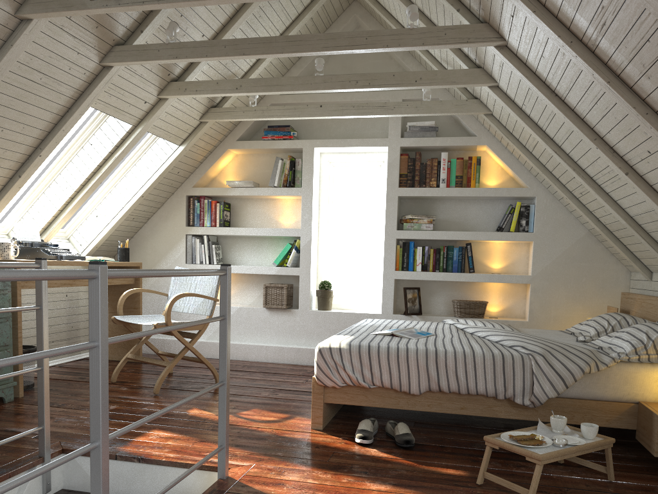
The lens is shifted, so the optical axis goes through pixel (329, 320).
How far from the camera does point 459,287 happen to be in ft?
15.2

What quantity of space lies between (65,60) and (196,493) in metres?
2.25

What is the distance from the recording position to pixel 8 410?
3062mm

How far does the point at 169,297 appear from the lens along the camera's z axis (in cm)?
407

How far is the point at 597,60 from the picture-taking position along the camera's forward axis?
79.4 inches

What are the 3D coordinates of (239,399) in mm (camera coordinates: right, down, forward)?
(-549, 481, 3461)

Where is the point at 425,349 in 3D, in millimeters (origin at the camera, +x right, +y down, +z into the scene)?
(458, 138, 2692)

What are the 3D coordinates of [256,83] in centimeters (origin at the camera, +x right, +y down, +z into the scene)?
(-45, -146, 348)

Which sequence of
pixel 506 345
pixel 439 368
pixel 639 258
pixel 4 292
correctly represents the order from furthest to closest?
1. pixel 639 258
2. pixel 4 292
3. pixel 506 345
4. pixel 439 368

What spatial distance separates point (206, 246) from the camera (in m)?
4.88

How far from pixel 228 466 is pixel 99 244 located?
306cm

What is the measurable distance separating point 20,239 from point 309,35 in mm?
2298

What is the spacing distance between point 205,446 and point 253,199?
114 inches

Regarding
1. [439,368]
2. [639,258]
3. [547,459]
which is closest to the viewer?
[547,459]

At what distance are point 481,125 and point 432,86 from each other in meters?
1.17

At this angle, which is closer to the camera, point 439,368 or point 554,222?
point 439,368

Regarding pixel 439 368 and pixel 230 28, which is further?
pixel 230 28

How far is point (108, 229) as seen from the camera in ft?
14.8

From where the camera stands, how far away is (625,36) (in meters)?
1.78

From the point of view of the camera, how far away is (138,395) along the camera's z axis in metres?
3.48

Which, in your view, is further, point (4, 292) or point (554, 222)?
point (554, 222)

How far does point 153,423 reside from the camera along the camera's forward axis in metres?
2.89

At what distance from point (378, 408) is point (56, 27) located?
2.56 meters
